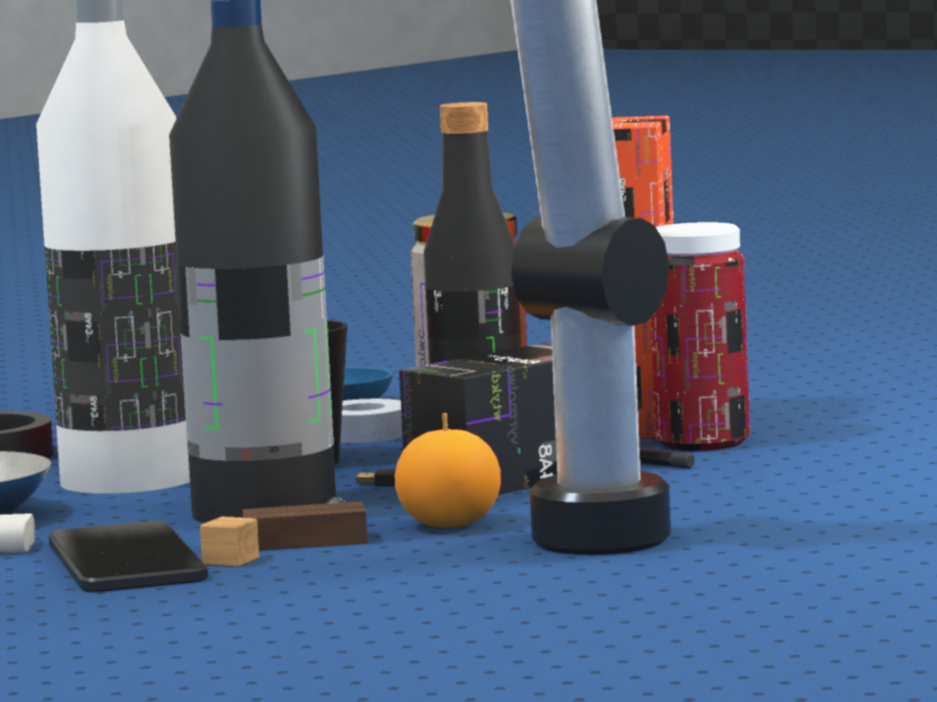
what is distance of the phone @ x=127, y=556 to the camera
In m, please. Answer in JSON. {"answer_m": 1.93}
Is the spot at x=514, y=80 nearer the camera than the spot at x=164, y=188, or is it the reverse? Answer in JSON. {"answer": "spot at x=164, y=188"}
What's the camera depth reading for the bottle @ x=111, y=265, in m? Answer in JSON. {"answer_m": 2.14}
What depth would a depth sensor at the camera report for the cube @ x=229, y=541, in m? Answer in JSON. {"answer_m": 1.93}
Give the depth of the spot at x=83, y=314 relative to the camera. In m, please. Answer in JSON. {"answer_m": 2.15}
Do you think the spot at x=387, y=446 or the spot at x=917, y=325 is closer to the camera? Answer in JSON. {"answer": "spot at x=387, y=446"}
